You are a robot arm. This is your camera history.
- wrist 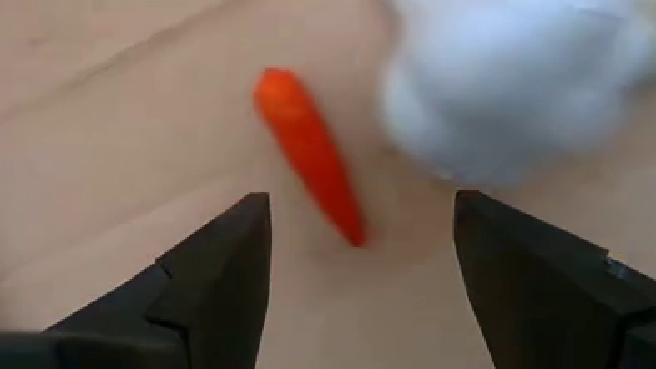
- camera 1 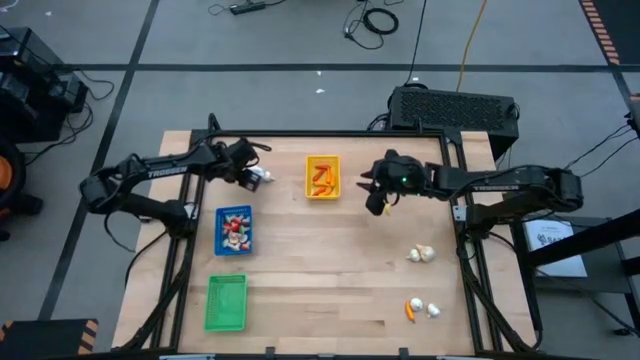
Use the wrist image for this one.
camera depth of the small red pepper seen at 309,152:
147mm.
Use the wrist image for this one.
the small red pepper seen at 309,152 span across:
14mm.
